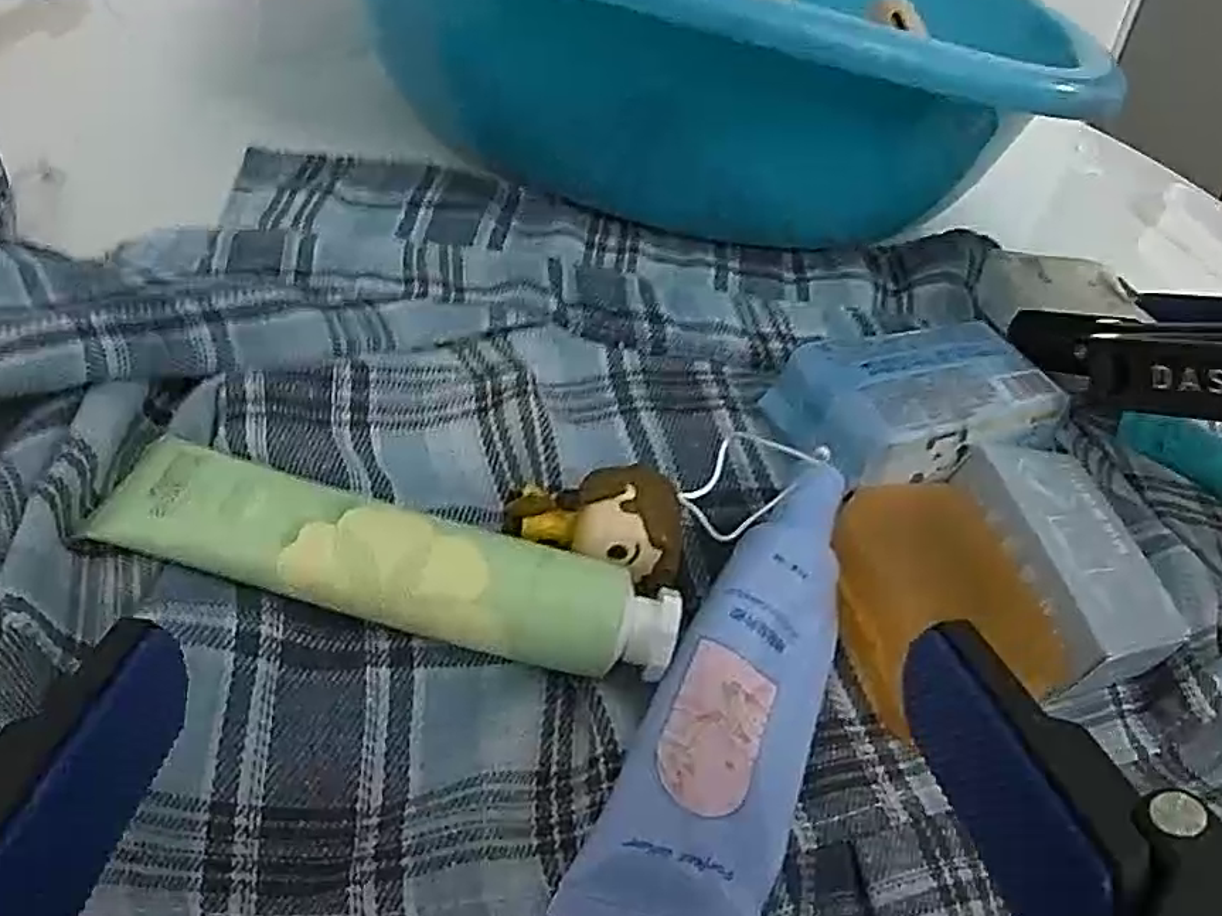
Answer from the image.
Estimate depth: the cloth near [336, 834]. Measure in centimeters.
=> Roughly 12.6 cm.
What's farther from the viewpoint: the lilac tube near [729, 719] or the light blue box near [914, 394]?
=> The light blue box.
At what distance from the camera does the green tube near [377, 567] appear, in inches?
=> Roughly 5.9 in.
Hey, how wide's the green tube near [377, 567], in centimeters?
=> Roughly 2.2 cm.
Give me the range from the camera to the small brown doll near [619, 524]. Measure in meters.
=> Roughly 0.161 m.
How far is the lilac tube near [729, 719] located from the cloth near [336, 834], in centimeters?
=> Roughly 7.1 cm.
